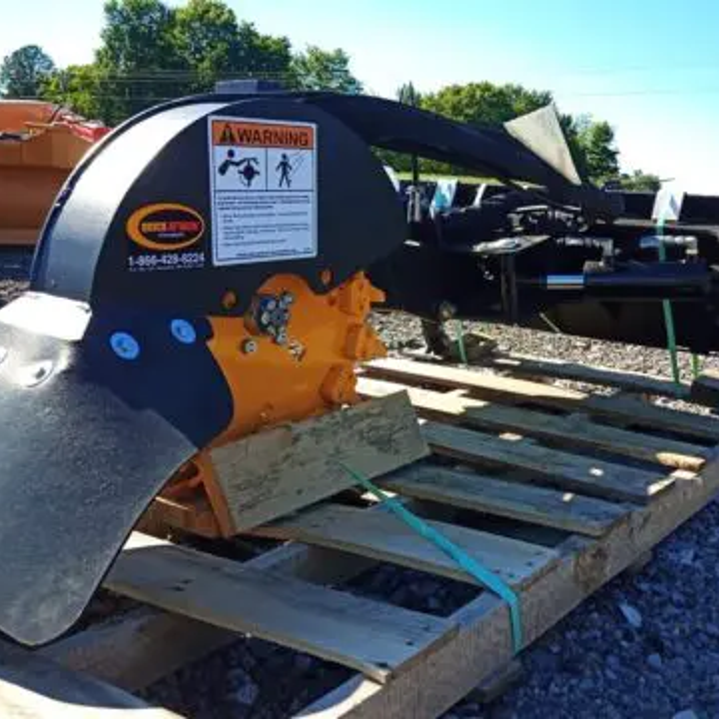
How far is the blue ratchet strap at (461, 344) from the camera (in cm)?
529.9
